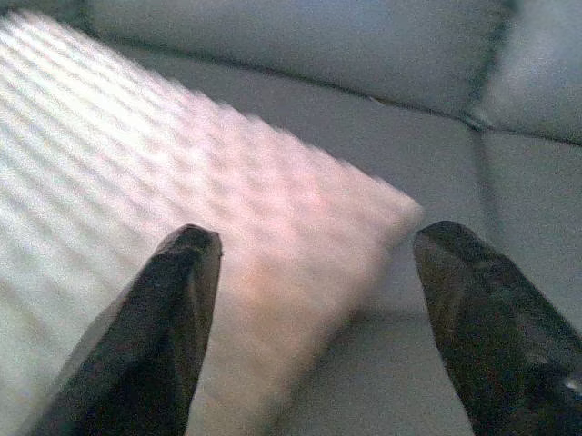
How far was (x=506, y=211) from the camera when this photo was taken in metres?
0.317

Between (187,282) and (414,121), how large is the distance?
0.399 meters

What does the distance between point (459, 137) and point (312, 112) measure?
0.166 meters

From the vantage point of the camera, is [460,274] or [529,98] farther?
[529,98]

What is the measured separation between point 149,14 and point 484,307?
1.723ft

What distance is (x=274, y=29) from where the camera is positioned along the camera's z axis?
0.431 m

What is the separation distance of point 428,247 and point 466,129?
38.6cm

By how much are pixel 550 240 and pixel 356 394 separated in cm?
22.8

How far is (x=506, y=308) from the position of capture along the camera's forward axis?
0.208ft

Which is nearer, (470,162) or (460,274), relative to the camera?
(460,274)

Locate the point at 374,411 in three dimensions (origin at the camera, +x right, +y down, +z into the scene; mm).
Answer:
(37, 88, 162)

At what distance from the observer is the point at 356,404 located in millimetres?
163

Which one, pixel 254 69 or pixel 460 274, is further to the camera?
pixel 254 69

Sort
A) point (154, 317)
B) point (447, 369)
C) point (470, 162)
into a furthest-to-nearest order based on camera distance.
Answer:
1. point (470, 162)
2. point (447, 369)
3. point (154, 317)

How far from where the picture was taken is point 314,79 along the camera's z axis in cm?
45.6

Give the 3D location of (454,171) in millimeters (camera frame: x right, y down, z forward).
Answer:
(156, -40, 350)

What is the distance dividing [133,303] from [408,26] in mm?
435

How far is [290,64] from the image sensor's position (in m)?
0.451

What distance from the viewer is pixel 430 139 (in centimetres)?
38.9

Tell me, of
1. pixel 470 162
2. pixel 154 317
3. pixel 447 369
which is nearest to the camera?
pixel 154 317

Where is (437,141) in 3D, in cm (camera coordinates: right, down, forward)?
(15.6, -7.7, 38.9)

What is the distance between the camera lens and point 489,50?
0.407 metres

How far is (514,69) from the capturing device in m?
0.405
